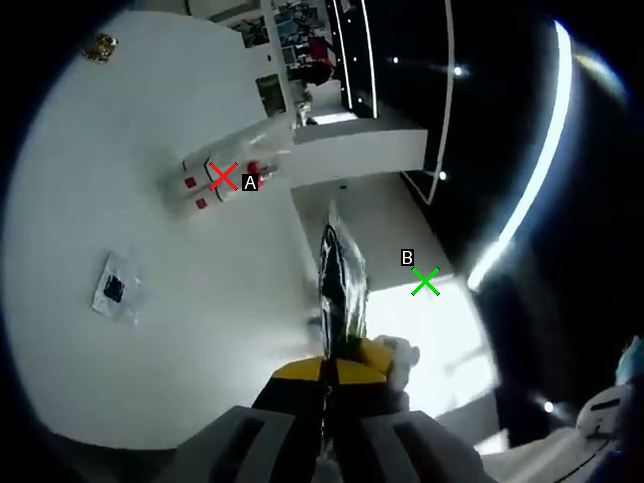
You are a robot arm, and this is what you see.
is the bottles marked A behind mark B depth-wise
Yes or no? no
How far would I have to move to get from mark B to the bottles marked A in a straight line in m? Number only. 2.82
